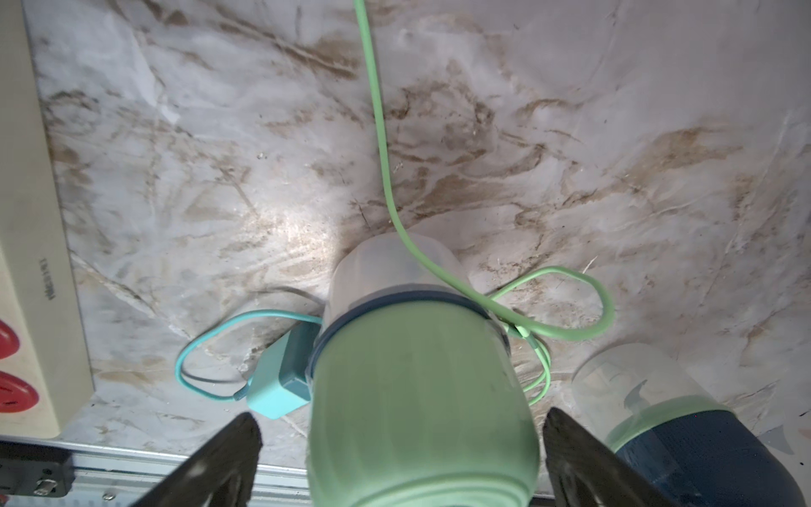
fingertips to the teal adapter at (276, 381) along approach axis - 0.054 m
the teal adapter at (276, 381) lateral position vs fingertips - Left by 0.070 m
